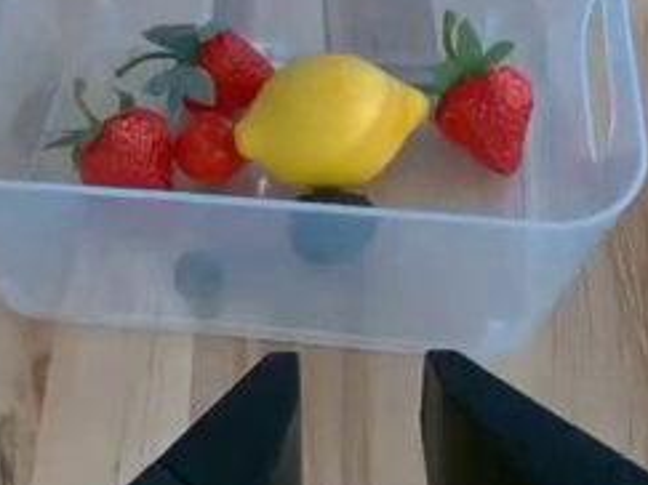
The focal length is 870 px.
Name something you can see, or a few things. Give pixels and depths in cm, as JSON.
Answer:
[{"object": "small dark berry", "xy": [332, 235], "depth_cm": 21.3}]

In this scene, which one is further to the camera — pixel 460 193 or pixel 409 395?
pixel 460 193

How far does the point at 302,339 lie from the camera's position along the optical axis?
0.267m

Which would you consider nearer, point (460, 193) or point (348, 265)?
point (348, 265)

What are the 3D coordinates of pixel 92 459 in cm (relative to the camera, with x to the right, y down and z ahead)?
(-6.7, 6.2, 24.7)

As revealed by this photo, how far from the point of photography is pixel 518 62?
331 mm

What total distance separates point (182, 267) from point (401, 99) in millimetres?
91

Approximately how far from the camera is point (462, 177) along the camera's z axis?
0.994 feet

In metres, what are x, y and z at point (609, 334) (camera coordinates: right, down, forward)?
(0.087, 0.028, 0.270)

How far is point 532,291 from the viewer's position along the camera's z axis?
0.756 feet

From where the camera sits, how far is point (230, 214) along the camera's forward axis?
8.13 inches

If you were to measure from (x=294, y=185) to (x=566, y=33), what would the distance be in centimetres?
10.9

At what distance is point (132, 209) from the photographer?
0.208 meters

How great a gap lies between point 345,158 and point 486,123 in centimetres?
5.1

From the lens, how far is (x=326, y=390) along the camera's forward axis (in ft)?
0.851

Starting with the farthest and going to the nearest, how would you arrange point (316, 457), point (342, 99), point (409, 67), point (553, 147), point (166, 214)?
point (409, 67) > point (553, 147) > point (342, 99) > point (316, 457) > point (166, 214)

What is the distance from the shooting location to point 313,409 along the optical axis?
0.256m

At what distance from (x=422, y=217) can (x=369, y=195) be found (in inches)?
3.85
